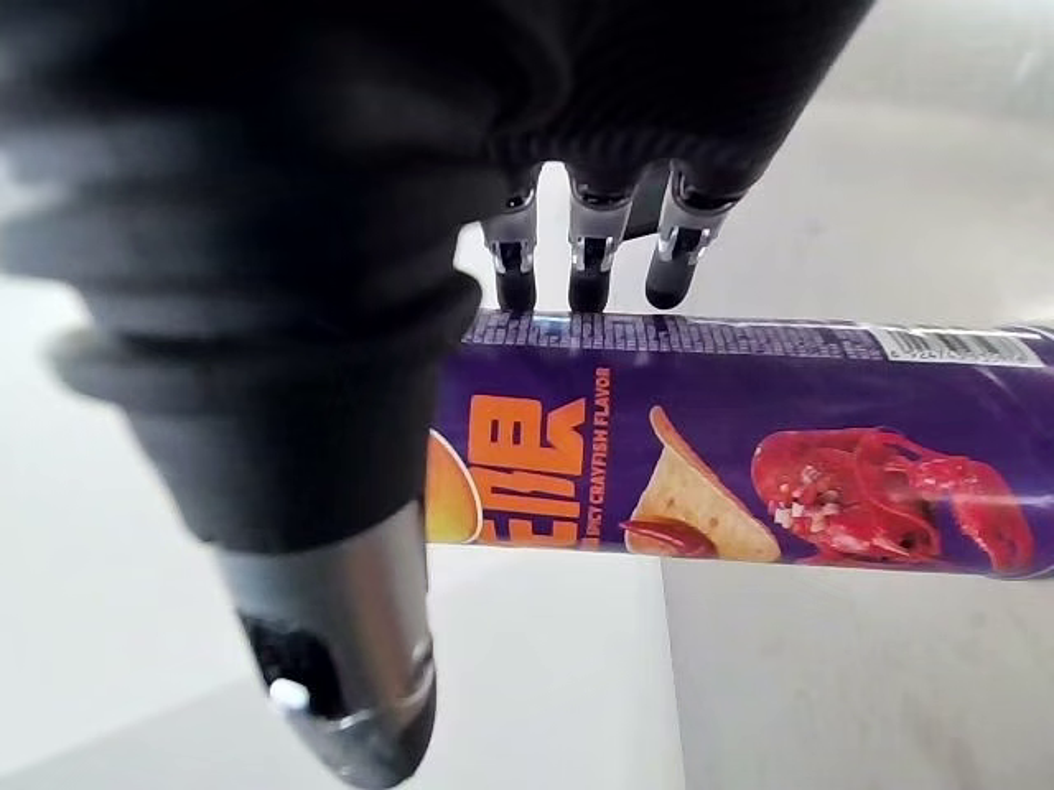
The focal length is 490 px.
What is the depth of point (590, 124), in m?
0.07
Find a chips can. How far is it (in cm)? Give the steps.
Location: (814, 443)
Endpoints: (738, 558), (746, 321)
Span in pixels = sqrt((746 - 738)**2 + (558 - 321)**2) = 237 px
Actual span ~ 6.2 cm
Depth = focal length * actual span / span in pixels = 490 * 6.2 / 237 = 12.8 cm
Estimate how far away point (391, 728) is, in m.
0.08
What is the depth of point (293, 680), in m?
0.07
